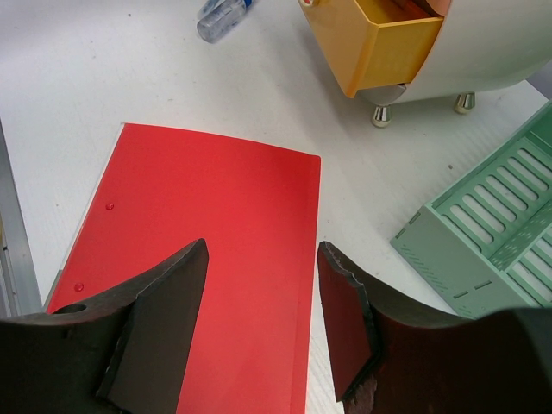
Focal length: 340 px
(1) If a perception system reported the red folder's side relative to the gripper in the camera view without error, which side would it report, right or left?
Solution: left
(2) Of the right or left border of the picture, which does the red folder sit away from?
Solution: right
